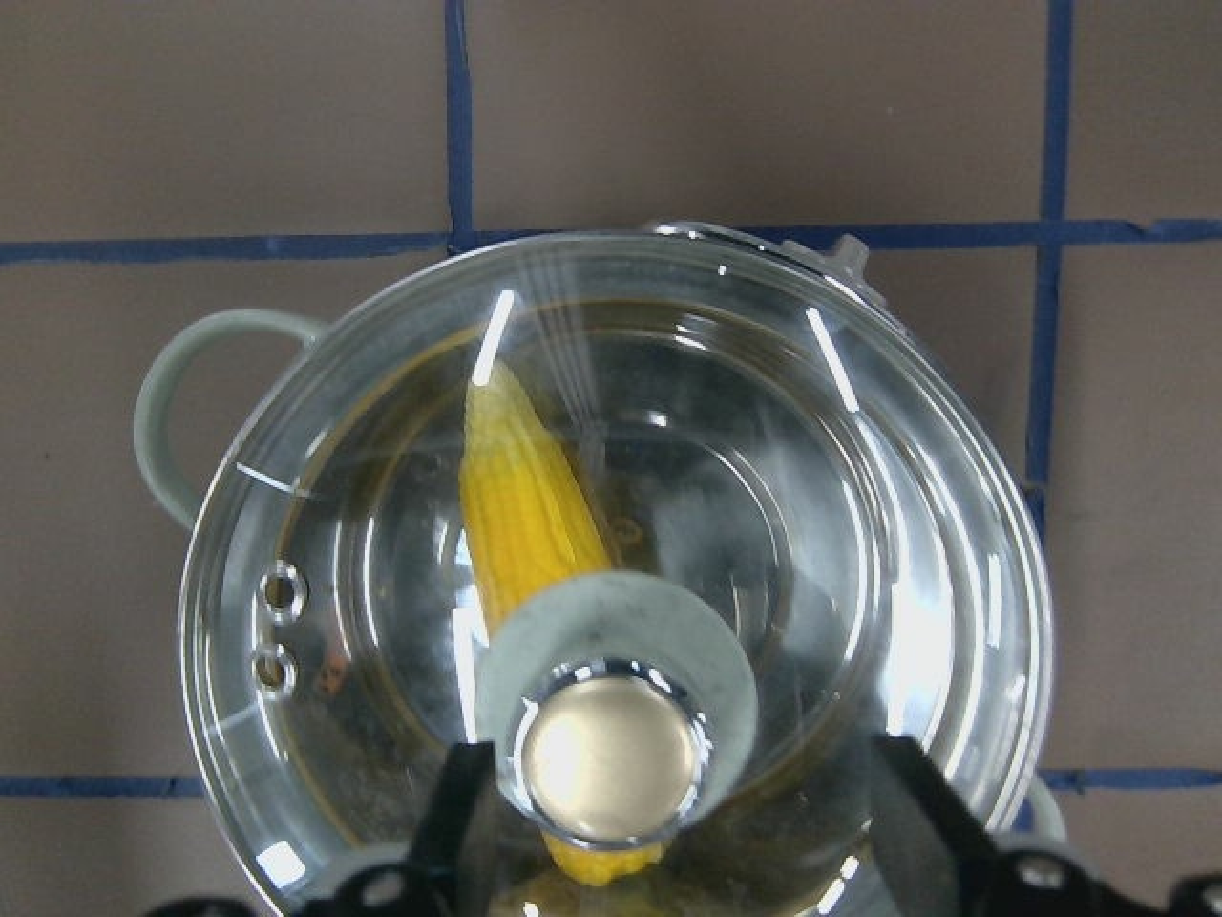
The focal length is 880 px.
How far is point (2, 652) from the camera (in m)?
0.391
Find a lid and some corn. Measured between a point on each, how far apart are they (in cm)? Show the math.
Lid: pixel (659, 463), depth ≈ 32.0 cm
Corn: pixel (531, 530), depth ≈ 29.2 cm
Difference in the image plane ≈ 4.9 cm
Depth difference = 32.0 − 29.2 = 2.8 cm
Straight-line distance = √(difference in the image plane² + depth difference²) = √(4.9² + 2.8²) = 5.6 cm
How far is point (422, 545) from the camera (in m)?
0.297
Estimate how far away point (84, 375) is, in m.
0.375
